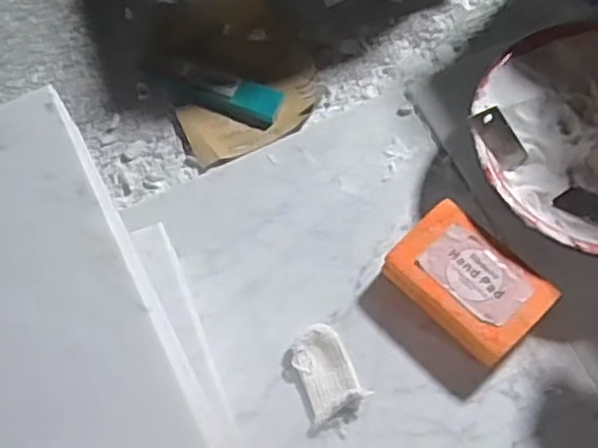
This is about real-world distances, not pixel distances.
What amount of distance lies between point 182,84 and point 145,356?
271 mm

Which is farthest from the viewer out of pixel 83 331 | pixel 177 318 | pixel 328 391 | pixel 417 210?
pixel 417 210

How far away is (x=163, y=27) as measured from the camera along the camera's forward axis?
54.6 cm

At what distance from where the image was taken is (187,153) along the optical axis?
0.500 m

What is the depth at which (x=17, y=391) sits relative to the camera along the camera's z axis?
0.303m

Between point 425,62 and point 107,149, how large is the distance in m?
0.252

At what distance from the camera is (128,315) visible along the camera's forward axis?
0.317 m

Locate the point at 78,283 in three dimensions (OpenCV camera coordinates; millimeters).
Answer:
(-109, 30, 324)

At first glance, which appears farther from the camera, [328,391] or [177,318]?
[328,391]

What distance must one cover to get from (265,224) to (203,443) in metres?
0.202

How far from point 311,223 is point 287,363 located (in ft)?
0.330

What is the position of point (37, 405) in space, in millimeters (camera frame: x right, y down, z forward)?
(-122, 84, 300)

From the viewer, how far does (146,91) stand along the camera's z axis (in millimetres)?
523

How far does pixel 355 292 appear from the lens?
1.475 ft

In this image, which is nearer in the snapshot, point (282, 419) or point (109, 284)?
point (109, 284)

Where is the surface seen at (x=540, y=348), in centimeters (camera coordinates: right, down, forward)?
(15.4, 8.0, 43.2)

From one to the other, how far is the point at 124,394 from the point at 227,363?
13.0 centimetres

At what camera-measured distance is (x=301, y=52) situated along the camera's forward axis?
0.537 meters

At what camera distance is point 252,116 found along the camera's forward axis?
507mm

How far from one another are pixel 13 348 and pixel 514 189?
0.308m

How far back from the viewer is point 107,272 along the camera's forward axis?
0.326m

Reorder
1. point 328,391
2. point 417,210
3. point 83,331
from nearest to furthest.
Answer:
point 83,331 < point 328,391 < point 417,210
